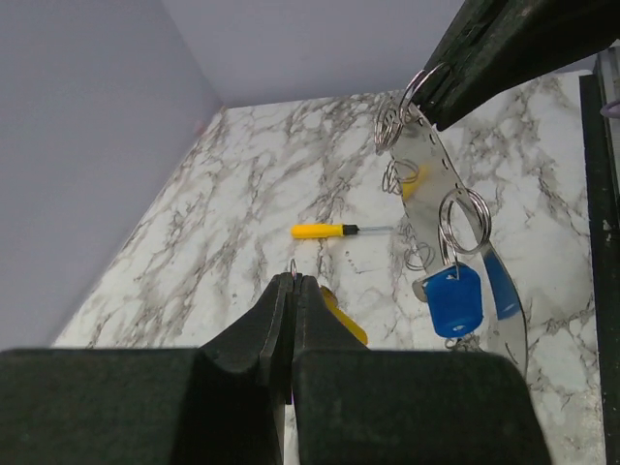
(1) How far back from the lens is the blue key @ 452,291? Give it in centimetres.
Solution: 14.7 cm
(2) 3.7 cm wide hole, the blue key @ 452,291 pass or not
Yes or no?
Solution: yes
